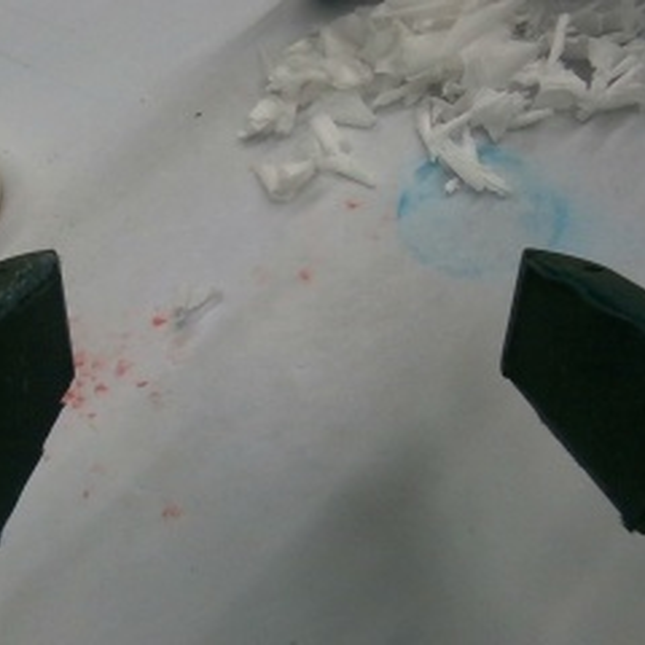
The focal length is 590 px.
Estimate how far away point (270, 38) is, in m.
0.244
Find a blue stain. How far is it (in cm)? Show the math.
Pixel: (466, 232)
Edge pixels: (399, 236), (557, 193)
Size in the image = √((557 − 399)² + (236 − 193)²) = 164 px
True size ≈ 4.5 cm
Depth = focal length × true size / size in the image = 590 × 4.5 / 164 = 16.2 cm
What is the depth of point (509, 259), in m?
0.156
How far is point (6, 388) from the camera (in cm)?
8.4
